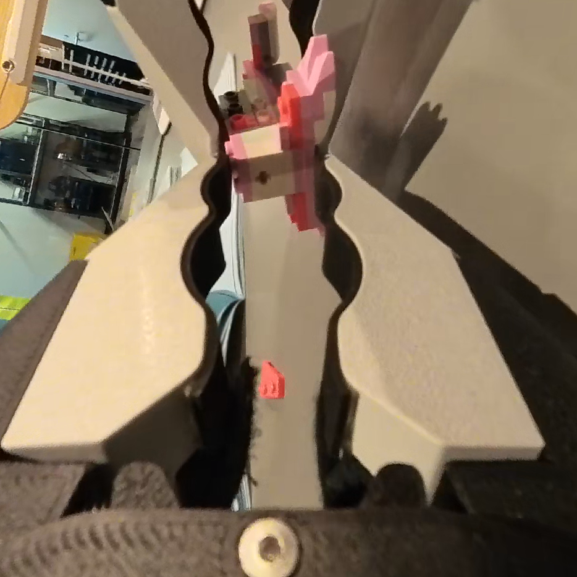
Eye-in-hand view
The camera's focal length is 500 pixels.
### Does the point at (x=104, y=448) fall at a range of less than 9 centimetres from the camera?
yes

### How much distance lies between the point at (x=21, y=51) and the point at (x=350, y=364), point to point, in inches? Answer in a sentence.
The distance from the point at (x=21, y=51) to the point at (x=350, y=364) is 21.1 inches.

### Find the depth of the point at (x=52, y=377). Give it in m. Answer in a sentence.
The point at (x=52, y=377) lies at roughly 0.074 metres from the camera.

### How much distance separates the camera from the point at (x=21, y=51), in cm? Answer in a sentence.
The point at (x=21, y=51) sits 46.0 centimetres from the camera.

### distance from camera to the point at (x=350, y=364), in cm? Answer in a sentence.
Measured from the camera, the point at (x=350, y=364) is 7.8 centimetres away.

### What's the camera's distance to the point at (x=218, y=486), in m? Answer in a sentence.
The distance between the lens and the point at (x=218, y=486) is 0.232 metres.

